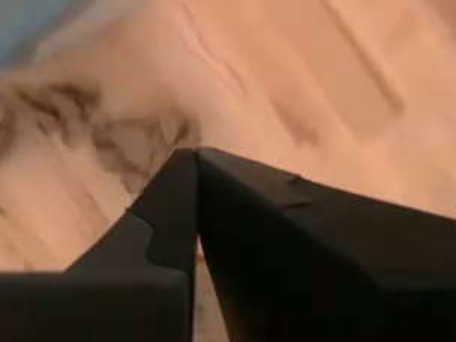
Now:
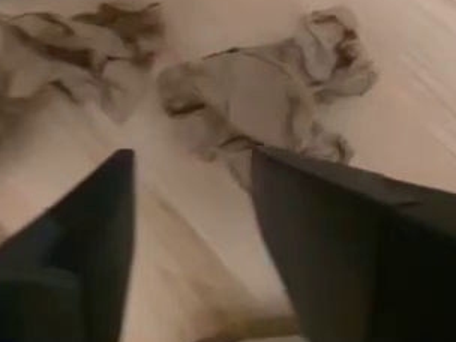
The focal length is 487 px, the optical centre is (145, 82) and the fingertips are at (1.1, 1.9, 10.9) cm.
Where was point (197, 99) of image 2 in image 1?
[111, 143]
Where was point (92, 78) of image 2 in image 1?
[57, 122]
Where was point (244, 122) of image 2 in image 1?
[133, 158]
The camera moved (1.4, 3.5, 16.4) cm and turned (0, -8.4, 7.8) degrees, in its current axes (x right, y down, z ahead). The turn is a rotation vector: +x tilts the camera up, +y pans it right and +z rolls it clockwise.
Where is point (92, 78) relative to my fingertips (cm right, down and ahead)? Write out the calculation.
Same point in image 1: (57, 122)
Lens distortion: small
Without the rotation = (57, 122) rotated by (0, 8.4, -7.8) degrees = (135, 128)
Parallax in y = 128 - 78 = 50 px
Pixels from centre = 128 - 82 = 46 px
Depth = (focal length × move down - pixels from centre × move ahead) / parallax = (487 × 3.5 - 46 × 16.4) / 50 = (1704.5 - 754.4) / 50 = 950.1 / 50 = 19.0 cm
Right of the camera = (x - centre x) × depth / focal length = (92 - 145) × 19.0 / 487 = -2.1 cm
Down from the camera = (y - centre y) × depth / focal length = (78 - 82) × 19.0 / 487 = -0.2 cm
From the fingertips = (right, down, depth) - fingertips = (-2.1, -0.2, 19.0) - (1.1, 1.9, 10.9) = (-3.2, -2.1, 8.1) cm
Would the fingertips close on that exact spot? no
